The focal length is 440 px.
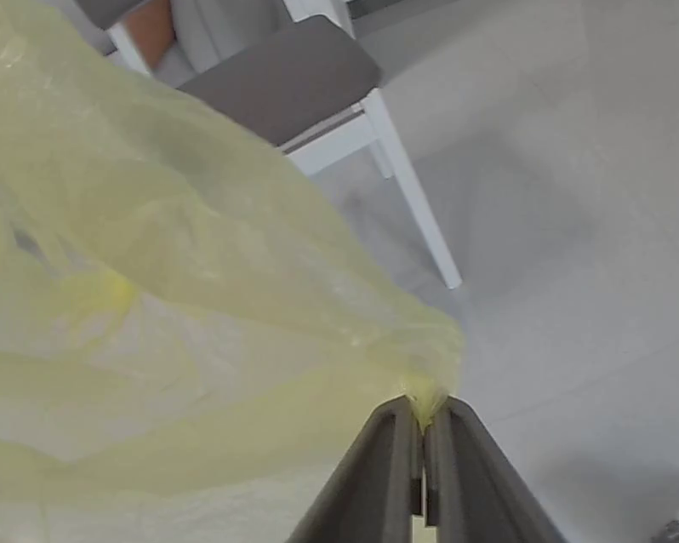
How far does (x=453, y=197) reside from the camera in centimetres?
90.4

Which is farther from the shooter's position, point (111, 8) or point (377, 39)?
point (377, 39)

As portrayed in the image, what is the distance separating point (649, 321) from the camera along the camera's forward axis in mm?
572

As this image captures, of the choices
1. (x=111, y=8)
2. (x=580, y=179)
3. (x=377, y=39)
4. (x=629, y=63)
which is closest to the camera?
(x=111, y=8)

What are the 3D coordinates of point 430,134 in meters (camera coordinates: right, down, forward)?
(0.227, -0.340, 1.057)

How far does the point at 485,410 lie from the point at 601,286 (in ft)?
0.893

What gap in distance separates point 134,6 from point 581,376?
0.936 meters

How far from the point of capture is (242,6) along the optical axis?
1.096 meters

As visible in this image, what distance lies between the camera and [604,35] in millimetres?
989

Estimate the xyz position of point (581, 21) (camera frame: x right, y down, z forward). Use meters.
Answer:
(0.733, -0.746, 1.070)

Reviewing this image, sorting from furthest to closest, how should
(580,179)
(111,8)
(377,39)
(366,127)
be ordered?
(377,39)
(580,179)
(111,8)
(366,127)

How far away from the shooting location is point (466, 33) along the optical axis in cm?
130.0

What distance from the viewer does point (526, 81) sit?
1018 millimetres

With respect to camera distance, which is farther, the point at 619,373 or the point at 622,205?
the point at 622,205

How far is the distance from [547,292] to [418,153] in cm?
50.4

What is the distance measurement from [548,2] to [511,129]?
2.354ft

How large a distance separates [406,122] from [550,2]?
736 millimetres

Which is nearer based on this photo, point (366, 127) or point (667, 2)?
point (366, 127)

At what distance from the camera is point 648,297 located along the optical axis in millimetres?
589

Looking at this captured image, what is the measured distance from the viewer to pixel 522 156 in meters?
0.877

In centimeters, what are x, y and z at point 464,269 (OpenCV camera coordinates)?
(22.6, 0.0, 79.0)

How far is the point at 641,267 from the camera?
0.621 m

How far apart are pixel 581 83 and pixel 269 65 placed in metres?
0.791
